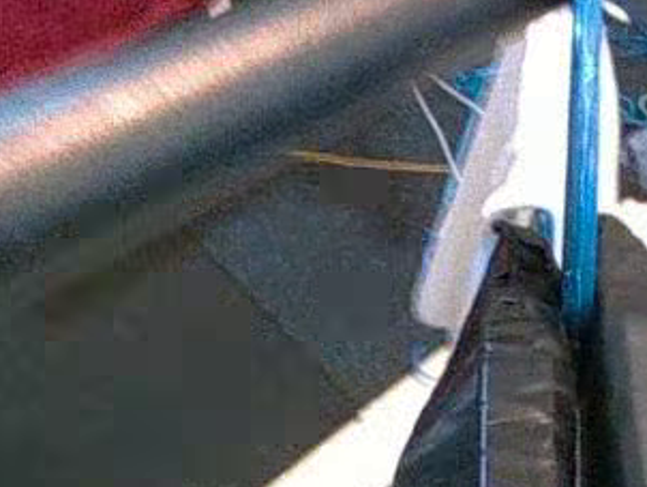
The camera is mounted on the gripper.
Find the depth of the point at (286,470). Use millimetres. Use a full sentence. -> The point at (286,470) lies at roughly 1053 millimetres from the camera.
Find the depth of the point at (530,249). Use millimetres. Use a full sentence. -> The point at (530,249) lies at roughly 89 millimetres from the camera.
Find the depth of the point at (290,468). Use millimetres. Use a full sentence. -> The point at (290,468) lies at roughly 1054 millimetres from the camera.
Find the depth of the point at (549,318). Use millimetres. Use a full sentence. -> The point at (549,318) lies at roughly 77 millimetres from the camera.
Find the depth of the point at (343,69). Use millimetres. Use a full sentence. -> The point at (343,69) lies at roughly 120 millimetres from the camera.
